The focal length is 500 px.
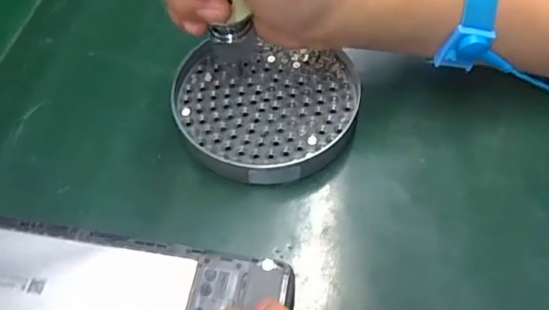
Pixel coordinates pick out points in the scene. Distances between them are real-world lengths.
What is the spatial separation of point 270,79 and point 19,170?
16.3 centimetres

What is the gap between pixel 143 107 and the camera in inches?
13.09

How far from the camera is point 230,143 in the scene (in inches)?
11.86

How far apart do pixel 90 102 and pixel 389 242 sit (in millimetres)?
211

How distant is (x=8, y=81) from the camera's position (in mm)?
339

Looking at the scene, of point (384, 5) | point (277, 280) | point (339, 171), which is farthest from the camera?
point (339, 171)

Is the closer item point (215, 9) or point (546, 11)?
point (215, 9)

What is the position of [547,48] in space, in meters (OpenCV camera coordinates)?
(0.160, -0.062, 0.294)

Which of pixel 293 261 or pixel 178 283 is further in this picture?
pixel 293 261

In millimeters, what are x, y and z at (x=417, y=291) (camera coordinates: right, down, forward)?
(74, 70, 257)

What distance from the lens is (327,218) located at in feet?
0.93

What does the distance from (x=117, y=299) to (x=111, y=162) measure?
10.0 cm

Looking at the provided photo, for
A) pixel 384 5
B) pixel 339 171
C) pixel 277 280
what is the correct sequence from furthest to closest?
pixel 339 171
pixel 384 5
pixel 277 280

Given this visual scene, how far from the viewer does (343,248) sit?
27.4 centimetres

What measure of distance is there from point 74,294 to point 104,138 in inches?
4.41

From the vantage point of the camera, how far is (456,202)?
282 millimetres

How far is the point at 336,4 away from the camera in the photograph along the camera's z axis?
0.26 meters

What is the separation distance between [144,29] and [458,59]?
211 mm

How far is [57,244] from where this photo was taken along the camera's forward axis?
25.3 centimetres

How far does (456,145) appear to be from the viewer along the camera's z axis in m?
0.31

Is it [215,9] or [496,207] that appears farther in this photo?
[496,207]

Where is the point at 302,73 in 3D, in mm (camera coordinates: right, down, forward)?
(18, -53, 328)

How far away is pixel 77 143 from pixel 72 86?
0.152 feet
